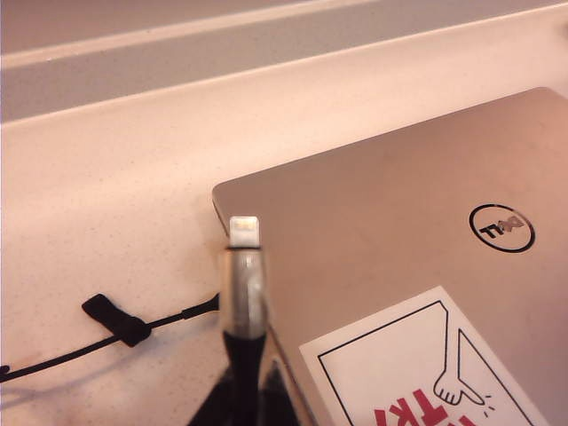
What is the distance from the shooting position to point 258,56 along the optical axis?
1.359 ft

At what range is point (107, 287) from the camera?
253 mm

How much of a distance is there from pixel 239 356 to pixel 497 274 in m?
0.20

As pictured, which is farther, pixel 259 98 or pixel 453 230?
pixel 259 98

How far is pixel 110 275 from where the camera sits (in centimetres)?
25.8

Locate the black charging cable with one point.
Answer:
(245, 294)

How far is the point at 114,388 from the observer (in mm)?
213

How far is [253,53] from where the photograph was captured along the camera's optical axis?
0.41 meters

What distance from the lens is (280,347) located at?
0.21 metres

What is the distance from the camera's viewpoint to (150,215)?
291mm

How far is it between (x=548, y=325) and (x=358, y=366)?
10.8 cm

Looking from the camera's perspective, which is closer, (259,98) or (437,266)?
(437,266)

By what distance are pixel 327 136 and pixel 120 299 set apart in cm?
21.1

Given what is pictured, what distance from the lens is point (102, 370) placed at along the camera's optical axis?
0.22 m

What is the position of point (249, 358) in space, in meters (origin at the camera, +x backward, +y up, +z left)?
(-0.082, -0.030, 0.008)

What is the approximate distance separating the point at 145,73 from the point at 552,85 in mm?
404

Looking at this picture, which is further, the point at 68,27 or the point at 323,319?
the point at 68,27

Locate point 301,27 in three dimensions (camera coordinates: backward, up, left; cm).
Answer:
(-41.2, 19.0, -1.0)
